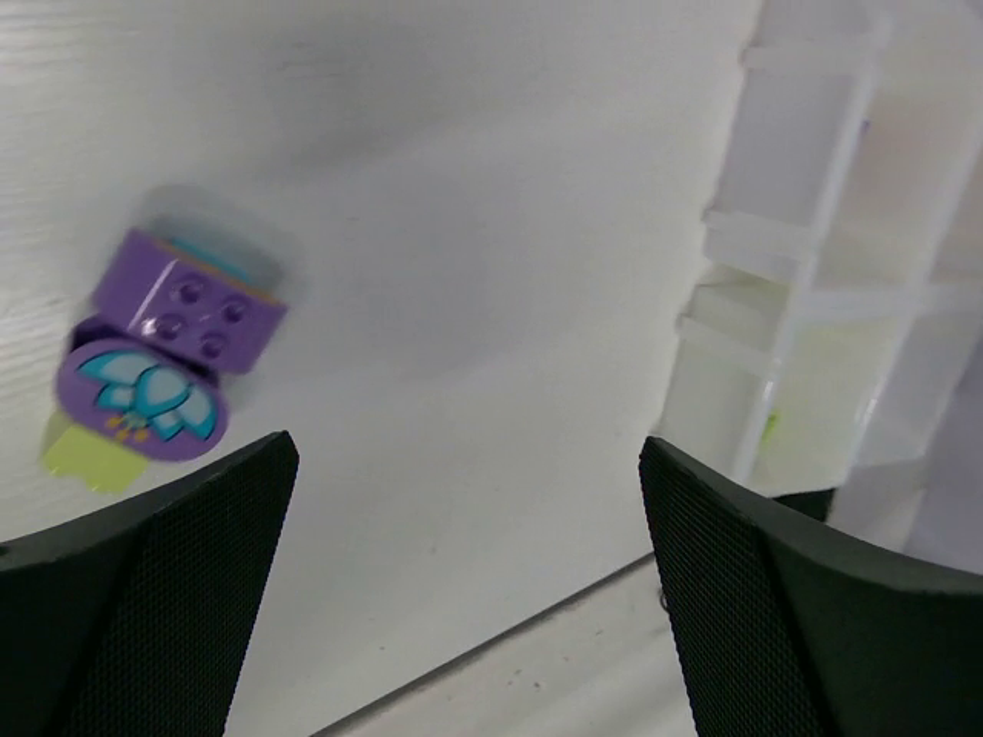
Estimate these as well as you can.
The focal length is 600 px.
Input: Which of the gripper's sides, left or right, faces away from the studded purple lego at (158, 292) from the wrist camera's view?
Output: right
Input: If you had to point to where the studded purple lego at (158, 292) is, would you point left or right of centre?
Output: left
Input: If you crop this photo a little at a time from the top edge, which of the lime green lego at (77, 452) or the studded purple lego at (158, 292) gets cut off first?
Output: the studded purple lego
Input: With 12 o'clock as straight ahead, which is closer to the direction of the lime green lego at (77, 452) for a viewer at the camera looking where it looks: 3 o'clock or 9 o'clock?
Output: 9 o'clock
